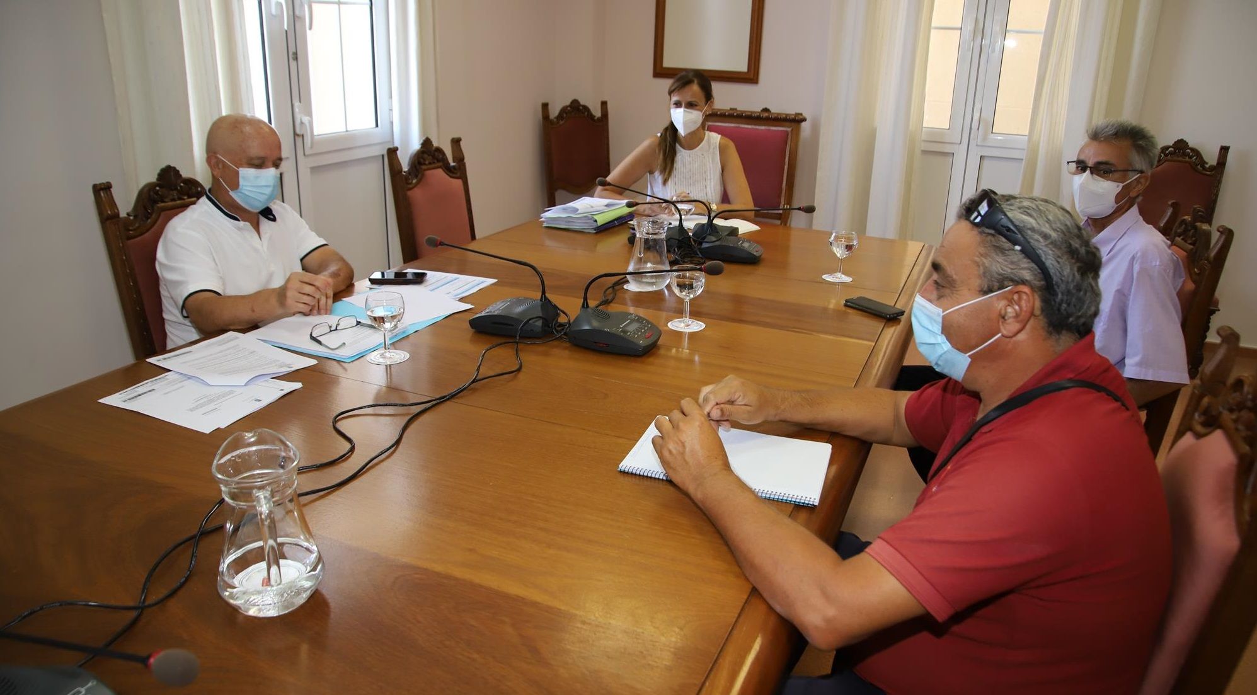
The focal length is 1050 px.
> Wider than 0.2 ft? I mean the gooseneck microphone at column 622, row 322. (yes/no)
yes
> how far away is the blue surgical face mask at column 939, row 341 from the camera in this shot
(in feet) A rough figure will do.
4 ft
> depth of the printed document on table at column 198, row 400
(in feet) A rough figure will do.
4 ft
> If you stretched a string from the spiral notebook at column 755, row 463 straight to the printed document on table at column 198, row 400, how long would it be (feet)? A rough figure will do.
2 ft
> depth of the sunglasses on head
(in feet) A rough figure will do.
4 ft
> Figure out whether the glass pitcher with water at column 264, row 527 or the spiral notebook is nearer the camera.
the glass pitcher with water
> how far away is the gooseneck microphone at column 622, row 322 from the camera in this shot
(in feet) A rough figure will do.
5 ft
